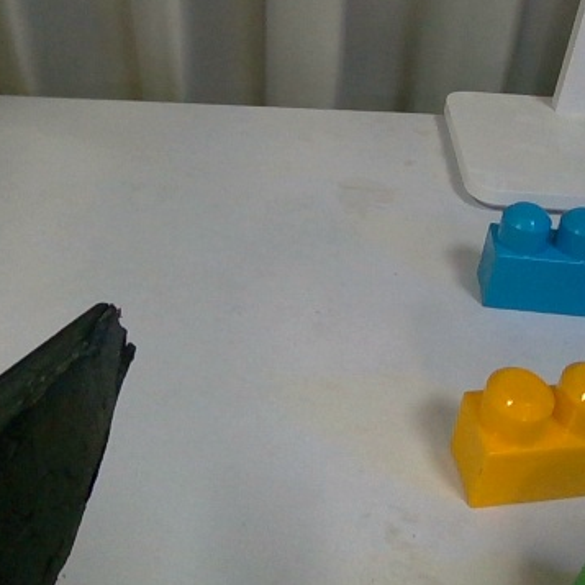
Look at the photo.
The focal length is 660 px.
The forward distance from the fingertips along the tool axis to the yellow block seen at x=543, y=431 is 10 cm.
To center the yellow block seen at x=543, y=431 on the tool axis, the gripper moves 7 cm right and 13 cm down.
